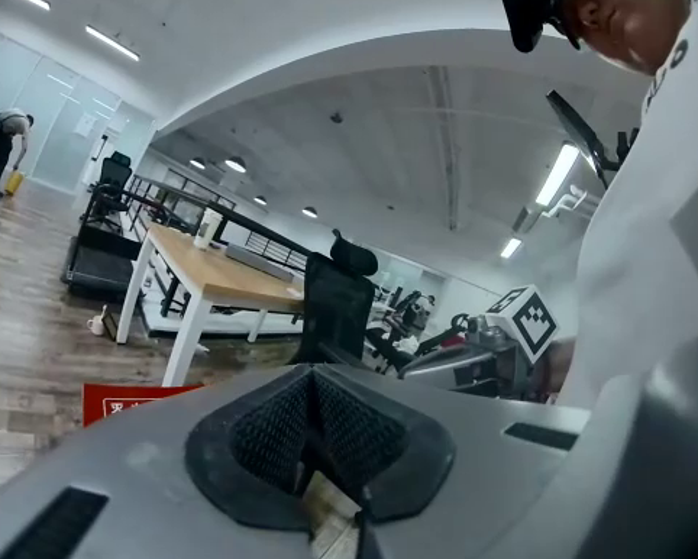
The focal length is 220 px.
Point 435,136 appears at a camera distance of 2.86 metres.
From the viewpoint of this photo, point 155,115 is 2.85 metres away.
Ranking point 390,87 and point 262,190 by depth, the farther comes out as point 262,190.
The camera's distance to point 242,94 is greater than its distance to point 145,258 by 0.70 metres.
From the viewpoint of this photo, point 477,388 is 0.23 metres away.
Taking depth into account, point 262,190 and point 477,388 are 6.52 metres apart.
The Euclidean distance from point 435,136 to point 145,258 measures 3.72 metres.
